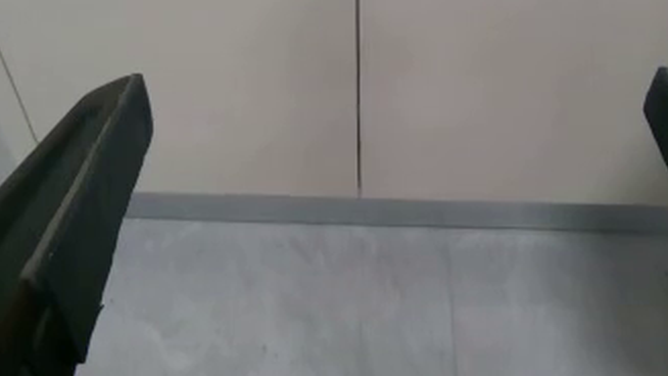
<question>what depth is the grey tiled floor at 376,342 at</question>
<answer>90.2 cm</answer>
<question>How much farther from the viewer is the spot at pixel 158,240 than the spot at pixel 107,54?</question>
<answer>26.9 cm</answer>
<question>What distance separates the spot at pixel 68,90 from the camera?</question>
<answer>80.8 cm</answer>
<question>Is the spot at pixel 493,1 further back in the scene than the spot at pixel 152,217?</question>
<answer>no</answer>
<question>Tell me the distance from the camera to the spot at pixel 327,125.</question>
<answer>83.6 cm</answer>
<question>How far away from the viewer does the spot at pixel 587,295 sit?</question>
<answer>93.5 cm</answer>
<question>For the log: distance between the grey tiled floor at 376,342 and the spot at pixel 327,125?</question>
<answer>29.8 cm</answer>
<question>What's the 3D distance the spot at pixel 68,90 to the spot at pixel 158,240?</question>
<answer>30.8 cm</answer>
